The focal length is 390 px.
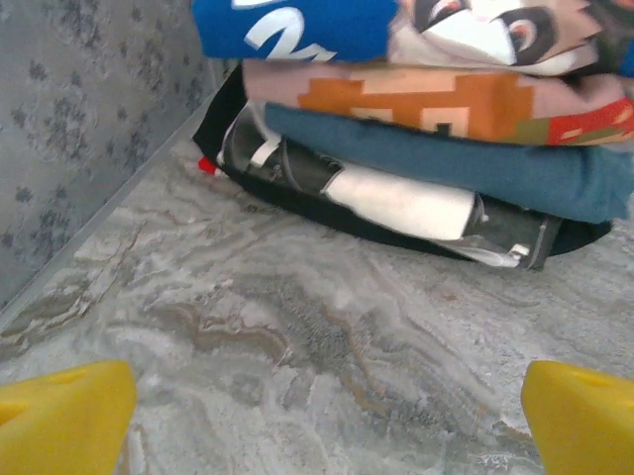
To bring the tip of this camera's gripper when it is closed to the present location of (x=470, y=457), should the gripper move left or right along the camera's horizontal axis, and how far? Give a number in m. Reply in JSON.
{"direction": "right", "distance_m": 0.068}

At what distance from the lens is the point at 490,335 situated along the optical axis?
22.3 cm

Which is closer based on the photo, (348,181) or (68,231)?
(348,181)

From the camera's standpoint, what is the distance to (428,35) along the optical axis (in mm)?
159

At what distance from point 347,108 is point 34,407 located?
0.168 m

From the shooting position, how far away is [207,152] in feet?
0.852

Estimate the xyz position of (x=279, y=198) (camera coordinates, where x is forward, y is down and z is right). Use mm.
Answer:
(259, -26, -28)

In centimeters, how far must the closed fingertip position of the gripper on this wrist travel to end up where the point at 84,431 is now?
5.1

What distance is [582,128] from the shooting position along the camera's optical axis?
165 mm

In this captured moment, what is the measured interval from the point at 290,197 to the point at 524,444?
0.604 feet

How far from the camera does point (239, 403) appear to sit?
19.6 cm

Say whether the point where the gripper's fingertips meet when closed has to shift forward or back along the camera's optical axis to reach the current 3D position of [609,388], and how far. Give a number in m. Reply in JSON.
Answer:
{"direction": "back", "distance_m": 0.018}

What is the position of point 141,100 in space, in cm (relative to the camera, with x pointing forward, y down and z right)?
(36.6, -13.1, -17.2)

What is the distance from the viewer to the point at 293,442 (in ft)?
0.605

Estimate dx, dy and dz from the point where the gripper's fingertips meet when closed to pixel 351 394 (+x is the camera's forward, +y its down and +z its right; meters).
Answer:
(0.107, 0.046, 0.014)

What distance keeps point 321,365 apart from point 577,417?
148mm

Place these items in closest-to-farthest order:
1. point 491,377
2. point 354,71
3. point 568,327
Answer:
point 354,71 → point 491,377 → point 568,327

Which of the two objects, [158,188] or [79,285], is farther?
[158,188]

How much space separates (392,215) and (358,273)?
0.047m

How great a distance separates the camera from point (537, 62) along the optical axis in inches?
6.14

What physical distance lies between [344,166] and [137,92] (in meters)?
0.247

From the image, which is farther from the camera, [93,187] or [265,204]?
[93,187]

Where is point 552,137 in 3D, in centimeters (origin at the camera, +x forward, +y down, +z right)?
(17.4, -4.6, 10.4)

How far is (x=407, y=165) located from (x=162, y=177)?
0.200 metres

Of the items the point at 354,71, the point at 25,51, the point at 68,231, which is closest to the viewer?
the point at 354,71

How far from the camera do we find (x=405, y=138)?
0.199 m

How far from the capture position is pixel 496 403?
0.198 metres
